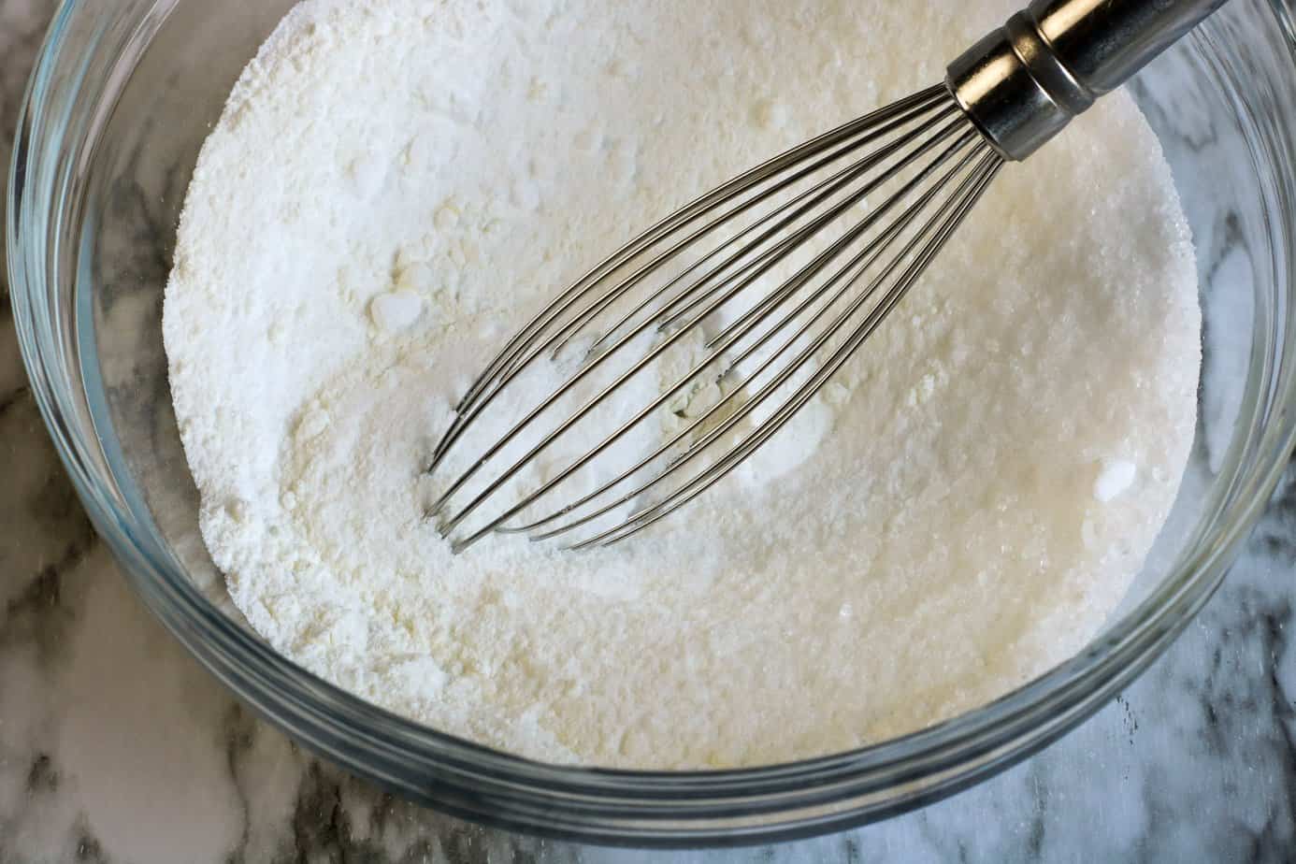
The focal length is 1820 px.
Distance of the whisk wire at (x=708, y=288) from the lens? Its depth is about 13.1in.
